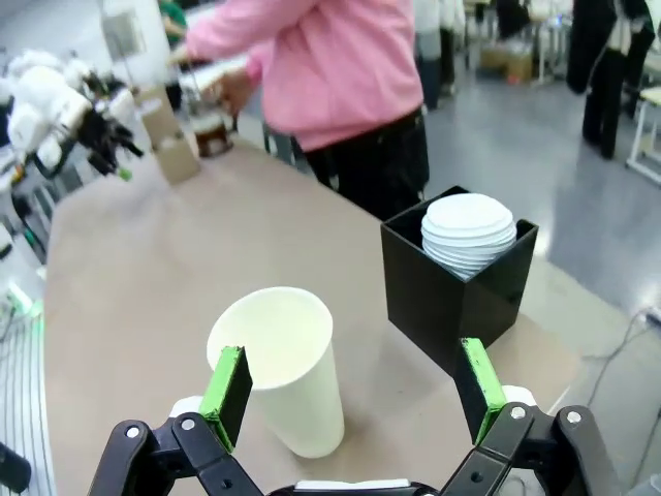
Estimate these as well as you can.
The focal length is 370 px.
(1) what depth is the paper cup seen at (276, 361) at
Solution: 11.5 in
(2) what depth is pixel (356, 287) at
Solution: 19.6 in
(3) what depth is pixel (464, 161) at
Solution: 97.9 in
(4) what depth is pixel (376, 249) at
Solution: 21.7 in
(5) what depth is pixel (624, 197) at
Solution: 74.7 in
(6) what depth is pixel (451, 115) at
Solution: 125.0 in
